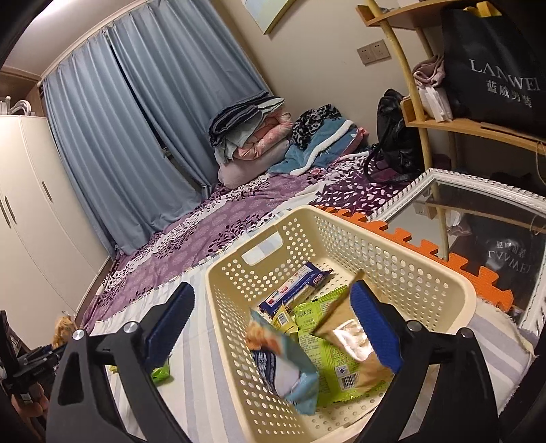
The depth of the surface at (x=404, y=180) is 57.5 centimetres.
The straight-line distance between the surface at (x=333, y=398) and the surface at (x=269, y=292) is 21.9 centimetres.
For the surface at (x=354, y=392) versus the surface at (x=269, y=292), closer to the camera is the surface at (x=354, y=392).
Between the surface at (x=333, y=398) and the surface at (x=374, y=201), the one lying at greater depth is the surface at (x=374, y=201).
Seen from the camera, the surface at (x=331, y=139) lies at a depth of 105.2 centimetres.
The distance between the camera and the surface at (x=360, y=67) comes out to 72.1 centimetres.
